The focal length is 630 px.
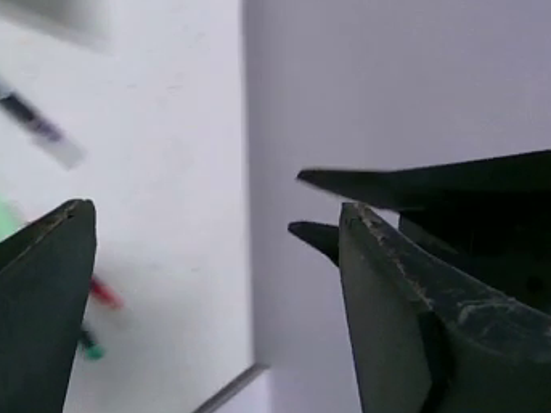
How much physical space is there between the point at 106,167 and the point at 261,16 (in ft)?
1.321

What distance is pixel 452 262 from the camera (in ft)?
0.989

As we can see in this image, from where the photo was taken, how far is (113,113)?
1.525 ft

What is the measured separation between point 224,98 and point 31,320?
0.596 metres

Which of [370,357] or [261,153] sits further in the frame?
[261,153]

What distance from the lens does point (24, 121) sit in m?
0.368

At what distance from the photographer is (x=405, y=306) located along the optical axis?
88 mm

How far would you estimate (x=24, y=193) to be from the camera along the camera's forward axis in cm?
37.2

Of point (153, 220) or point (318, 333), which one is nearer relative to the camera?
point (153, 220)

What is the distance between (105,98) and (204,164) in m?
0.188

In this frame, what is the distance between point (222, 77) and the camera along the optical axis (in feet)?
2.223

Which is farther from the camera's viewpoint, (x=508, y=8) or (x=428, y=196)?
(x=508, y=8)

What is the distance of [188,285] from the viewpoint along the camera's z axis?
0.592 metres

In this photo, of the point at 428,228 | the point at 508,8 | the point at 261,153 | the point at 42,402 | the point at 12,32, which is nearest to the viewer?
the point at 42,402

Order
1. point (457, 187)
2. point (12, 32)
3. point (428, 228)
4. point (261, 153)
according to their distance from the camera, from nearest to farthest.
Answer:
point (457, 187)
point (428, 228)
point (12, 32)
point (261, 153)

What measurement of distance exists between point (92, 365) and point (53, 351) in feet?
1.142

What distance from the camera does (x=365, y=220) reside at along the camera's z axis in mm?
127

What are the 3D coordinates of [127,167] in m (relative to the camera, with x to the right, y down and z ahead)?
(-0.115, -0.030, 0.486)

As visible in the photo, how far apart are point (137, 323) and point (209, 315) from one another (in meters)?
0.144

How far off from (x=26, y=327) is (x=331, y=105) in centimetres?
68.8

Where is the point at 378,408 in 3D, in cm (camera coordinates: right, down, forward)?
(1.7, 3.3, 10.7)

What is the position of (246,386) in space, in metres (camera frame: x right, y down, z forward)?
(-0.033, 0.200, 0.728)

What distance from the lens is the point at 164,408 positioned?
0.546m
